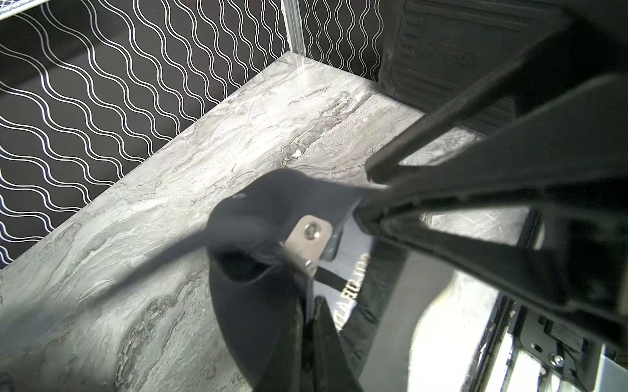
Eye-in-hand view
Depth of the dark strap seen at (153, 264) from the viewer, in cm? Round it. Leave out the unit. Answer: 39
From the spot at (315, 147), how far is the dark strap seen at (153, 264), in cm? Round it. Leave out the unit. Answer: 37
Please tell me the depth of the spot at (503, 31) as seen from the camera. Answer in cm. Round it. Leave out the unit. Answer: 33
Could you estimate how far the spot at (229, 114) is from the camera, in cm? Round it. Leave out the unit. Answer: 59
How far into the scene is the spot at (145, 54), counting from the camera, in cm? Round it. Leave out the unit. Answer: 46
Give the depth of the spot at (366, 145) relative to the camera. Answer in cm. Round it. Leave out the unit. Answer: 47
The spot at (301, 79) is it farther from camera than the spot at (315, 147)? (yes/no) Answer: yes
What is the direct line distance between the spot at (503, 31) and the spot at (301, 79), in cm? Round it. Leave out the unit. Answer: 44
